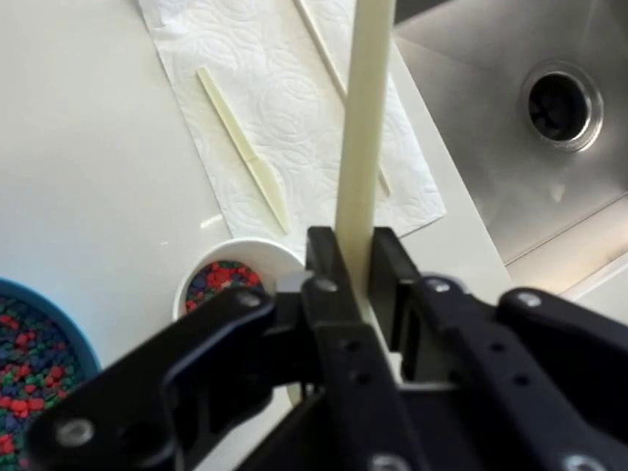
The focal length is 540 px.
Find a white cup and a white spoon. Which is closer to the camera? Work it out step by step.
White cup: pixel (257, 246), depth: about 33.3 cm
White spoon: pixel (366, 95), depth: about 14.8 cm
Compare the depths: 14.8 < 33.3
Closer to the camera: white spoon
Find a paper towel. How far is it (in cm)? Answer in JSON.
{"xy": [283, 72], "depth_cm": 44.7}
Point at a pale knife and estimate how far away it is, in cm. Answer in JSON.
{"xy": [242, 143], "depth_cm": 43.6}
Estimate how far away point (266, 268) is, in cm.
38.5
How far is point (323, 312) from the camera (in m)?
0.117
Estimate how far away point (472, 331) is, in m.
0.102
